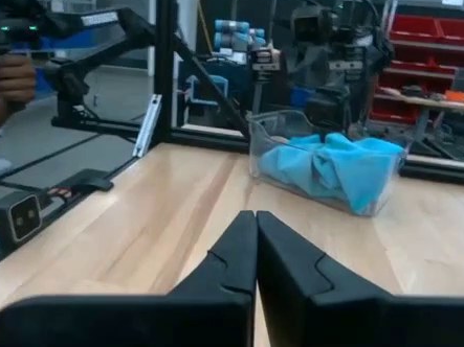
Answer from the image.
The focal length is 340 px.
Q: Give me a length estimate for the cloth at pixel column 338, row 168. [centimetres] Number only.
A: 16.1
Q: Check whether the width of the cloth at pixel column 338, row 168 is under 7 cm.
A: nope
